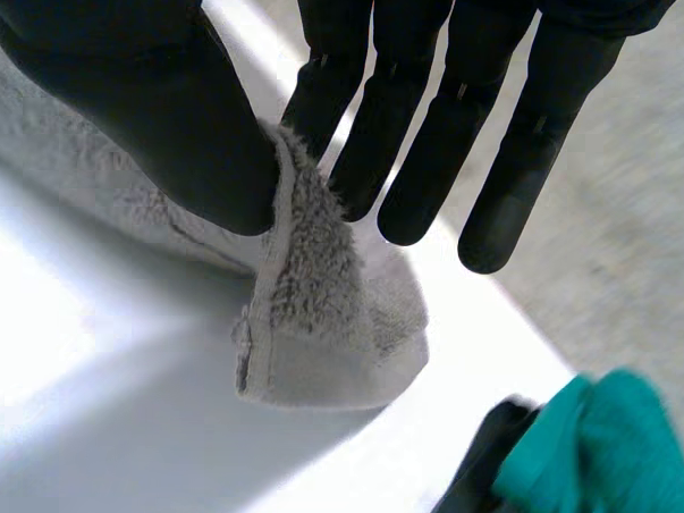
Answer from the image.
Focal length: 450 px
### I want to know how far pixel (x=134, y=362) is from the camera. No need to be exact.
Roughly 19 centimeters.

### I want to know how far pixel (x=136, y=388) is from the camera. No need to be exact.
Roughly 18 centimeters.

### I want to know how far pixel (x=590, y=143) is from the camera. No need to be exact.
Roughly 52 centimeters.

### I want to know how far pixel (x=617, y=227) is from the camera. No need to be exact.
Roughly 52 centimeters.

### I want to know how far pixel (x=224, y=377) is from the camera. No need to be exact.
Roughly 21 centimeters.

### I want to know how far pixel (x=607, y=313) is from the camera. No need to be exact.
Roughly 54 centimeters.

